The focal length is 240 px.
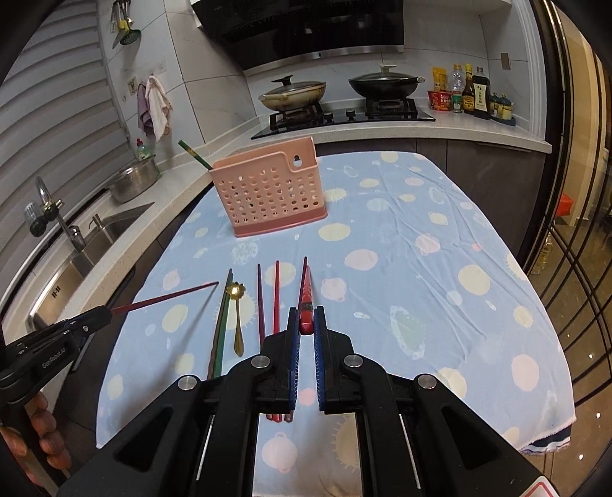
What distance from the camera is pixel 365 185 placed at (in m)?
0.509

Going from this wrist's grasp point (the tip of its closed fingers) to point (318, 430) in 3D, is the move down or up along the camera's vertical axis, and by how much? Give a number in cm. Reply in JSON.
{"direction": "down", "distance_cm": 13.0}

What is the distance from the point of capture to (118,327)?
378 mm

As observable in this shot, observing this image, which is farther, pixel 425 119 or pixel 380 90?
pixel 380 90

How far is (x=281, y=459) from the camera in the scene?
6.41 inches

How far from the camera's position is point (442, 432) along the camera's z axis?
43 mm

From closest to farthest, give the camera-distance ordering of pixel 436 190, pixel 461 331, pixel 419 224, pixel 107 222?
pixel 461 331 → pixel 419 224 → pixel 436 190 → pixel 107 222

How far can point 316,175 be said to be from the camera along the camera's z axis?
1.286 feet

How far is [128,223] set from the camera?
0.644m

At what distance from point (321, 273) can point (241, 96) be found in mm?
1251

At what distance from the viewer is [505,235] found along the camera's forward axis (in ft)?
2.737

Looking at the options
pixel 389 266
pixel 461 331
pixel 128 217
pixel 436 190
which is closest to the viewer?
pixel 461 331

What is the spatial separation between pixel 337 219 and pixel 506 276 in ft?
1.014

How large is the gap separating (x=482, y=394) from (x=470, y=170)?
2.765 ft

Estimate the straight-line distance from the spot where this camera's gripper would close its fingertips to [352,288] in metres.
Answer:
0.188

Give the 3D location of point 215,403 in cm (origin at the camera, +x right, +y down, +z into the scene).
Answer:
(-3.0, 4.8, 6.3)

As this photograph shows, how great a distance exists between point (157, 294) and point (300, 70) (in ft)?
4.327

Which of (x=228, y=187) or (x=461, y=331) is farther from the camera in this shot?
(x=228, y=187)

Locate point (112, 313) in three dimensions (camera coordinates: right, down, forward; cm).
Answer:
(-18.9, 5.5, 16.6)

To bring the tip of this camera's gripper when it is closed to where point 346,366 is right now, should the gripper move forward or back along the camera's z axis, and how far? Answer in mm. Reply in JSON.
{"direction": "back", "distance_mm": 54}

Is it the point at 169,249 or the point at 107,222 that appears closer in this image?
the point at 169,249

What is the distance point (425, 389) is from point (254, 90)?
5.099 feet

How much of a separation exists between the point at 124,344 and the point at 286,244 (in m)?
0.345

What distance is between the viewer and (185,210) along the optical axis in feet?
2.015

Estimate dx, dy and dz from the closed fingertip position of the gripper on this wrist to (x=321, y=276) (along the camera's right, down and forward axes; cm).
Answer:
(1.8, -0.9, 20.5)

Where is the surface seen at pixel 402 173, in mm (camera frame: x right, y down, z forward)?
(234, -207, 529)

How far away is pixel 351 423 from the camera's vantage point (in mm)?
181
